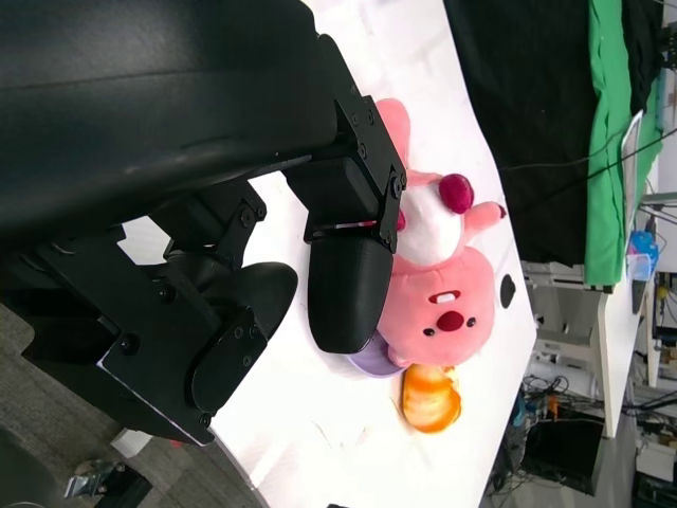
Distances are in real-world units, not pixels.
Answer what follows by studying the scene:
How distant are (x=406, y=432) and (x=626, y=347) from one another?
122.9cm

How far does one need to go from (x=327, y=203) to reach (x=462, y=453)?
0.60 m

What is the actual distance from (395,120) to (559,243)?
784 millimetres

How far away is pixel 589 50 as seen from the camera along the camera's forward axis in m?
0.72

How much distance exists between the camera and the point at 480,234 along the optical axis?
625 millimetres

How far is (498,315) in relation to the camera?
693mm

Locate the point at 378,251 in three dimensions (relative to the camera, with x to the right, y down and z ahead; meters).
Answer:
(0.010, -0.001, 0.128)

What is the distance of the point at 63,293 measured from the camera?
0.07m

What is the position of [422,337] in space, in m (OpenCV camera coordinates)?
(0.068, 0.072, 0.362)

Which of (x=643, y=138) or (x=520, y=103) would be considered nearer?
(x=520, y=103)

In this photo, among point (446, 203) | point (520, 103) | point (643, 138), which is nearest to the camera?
point (446, 203)

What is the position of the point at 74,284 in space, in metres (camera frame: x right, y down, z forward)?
(-0.045, 0.005, 0.070)

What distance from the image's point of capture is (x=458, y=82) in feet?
1.82

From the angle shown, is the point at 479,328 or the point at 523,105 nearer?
the point at 479,328

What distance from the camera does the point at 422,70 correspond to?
1.593ft

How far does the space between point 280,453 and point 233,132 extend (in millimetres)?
330

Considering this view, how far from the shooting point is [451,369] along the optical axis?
1.665ft

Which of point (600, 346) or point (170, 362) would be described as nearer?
point (170, 362)

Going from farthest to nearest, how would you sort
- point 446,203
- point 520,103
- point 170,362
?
point 520,103, point 446,203, point 170,362

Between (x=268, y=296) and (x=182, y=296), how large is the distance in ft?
0.09

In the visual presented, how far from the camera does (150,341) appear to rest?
0.273ft

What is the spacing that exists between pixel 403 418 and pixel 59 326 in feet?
1.50

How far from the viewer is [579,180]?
34.51 inches
